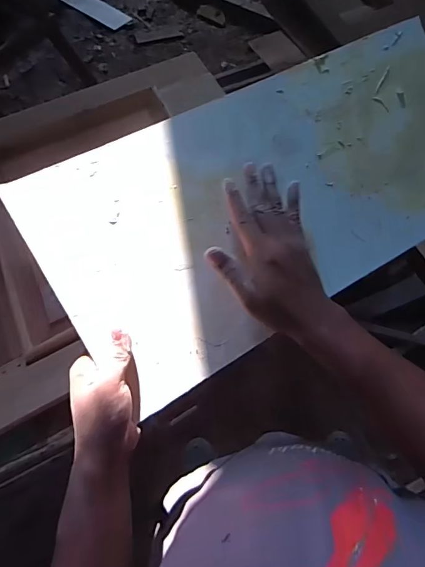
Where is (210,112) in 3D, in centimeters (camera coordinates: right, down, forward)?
(-0.2, -19.5, 41.3)

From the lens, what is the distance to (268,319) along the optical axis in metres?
0.407

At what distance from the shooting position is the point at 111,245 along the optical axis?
418 mm

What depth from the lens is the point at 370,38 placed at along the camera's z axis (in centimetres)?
44.0

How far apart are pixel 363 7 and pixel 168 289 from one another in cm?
128.0

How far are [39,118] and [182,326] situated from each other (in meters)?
0.856

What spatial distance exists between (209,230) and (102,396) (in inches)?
7.84

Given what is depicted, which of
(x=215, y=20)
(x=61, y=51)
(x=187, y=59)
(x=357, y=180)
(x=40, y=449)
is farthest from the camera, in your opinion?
(x=215, y=20)

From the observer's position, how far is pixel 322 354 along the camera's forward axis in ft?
1.341

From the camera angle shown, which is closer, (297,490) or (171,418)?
(297,490)

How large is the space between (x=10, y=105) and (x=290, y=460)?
2.241 metres

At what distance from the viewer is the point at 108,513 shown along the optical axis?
1.384 ft

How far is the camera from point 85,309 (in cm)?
42.3

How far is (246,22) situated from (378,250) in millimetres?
2382

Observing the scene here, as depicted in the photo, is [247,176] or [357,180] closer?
[247,176]

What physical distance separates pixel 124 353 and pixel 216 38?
2514 millimetres

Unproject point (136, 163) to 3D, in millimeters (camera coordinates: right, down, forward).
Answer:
(-82, -130, 406)

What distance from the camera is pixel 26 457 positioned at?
0.824 m

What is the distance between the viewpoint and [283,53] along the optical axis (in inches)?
42.08

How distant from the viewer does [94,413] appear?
411 millimetres

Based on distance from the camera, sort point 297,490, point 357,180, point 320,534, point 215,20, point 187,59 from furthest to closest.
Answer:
1. point 215,20
2. point 187,59
3. point 357,180
4. point 297,490
5. point 320,534

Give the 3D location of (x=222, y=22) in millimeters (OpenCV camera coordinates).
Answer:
(58, -1721, 2307)

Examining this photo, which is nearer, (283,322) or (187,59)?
(283,322)
